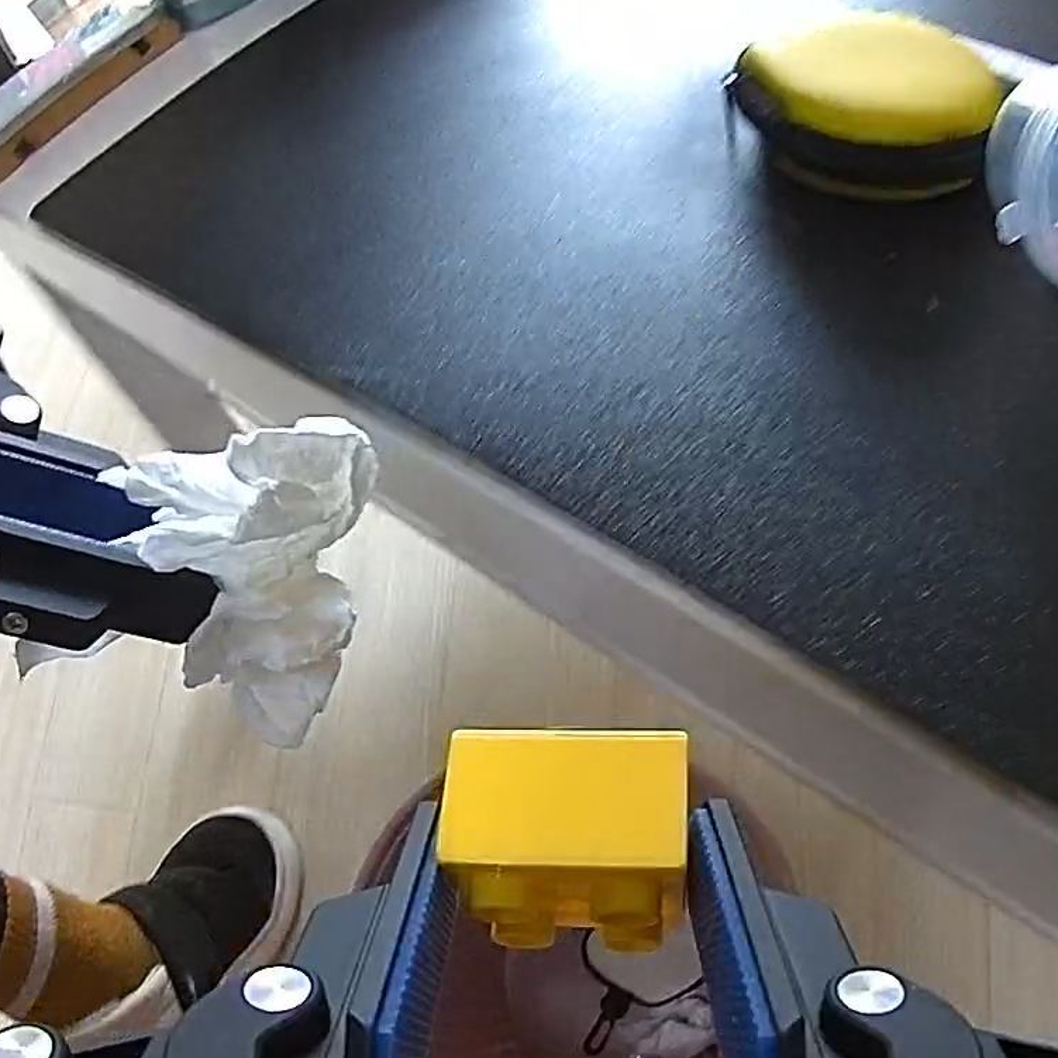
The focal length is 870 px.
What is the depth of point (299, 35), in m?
0.312
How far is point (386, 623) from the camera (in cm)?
69.7
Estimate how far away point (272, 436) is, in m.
0.141
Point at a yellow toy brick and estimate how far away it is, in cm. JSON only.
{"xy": [562, 824], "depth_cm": 10.7}
